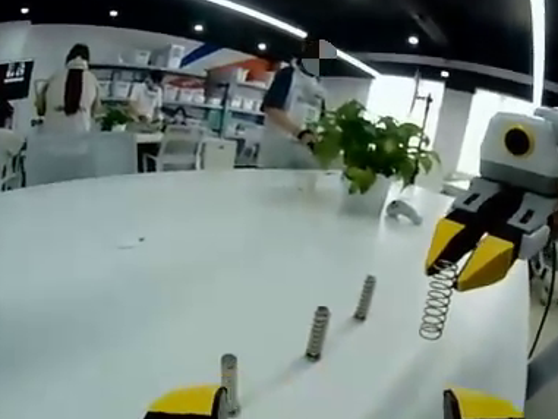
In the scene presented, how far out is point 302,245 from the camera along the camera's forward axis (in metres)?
0.577

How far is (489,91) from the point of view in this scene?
12.879ft

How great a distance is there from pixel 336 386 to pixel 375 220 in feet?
2.130

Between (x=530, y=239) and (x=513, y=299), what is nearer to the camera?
(x=530, y=239)

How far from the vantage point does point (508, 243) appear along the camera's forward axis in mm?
153

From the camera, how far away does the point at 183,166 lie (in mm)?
2982

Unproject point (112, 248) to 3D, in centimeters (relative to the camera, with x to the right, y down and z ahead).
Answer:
(-28.1, 5.4, 45.9)

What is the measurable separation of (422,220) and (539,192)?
2.413 ft

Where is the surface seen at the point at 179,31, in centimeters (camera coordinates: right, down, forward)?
(-170.2, -280.6, 415.6)

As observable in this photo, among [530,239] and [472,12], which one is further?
[472,12]

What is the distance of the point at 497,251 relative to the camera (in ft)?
0.497

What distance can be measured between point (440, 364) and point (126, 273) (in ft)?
1.358

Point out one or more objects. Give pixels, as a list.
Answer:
- bare pin (227, 384)

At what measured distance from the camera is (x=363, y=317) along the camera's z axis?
0.351 meters

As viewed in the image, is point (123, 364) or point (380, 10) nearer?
point (123, 364)

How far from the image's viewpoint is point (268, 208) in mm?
799

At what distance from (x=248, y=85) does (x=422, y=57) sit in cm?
295.8

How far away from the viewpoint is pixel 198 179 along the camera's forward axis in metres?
1.071
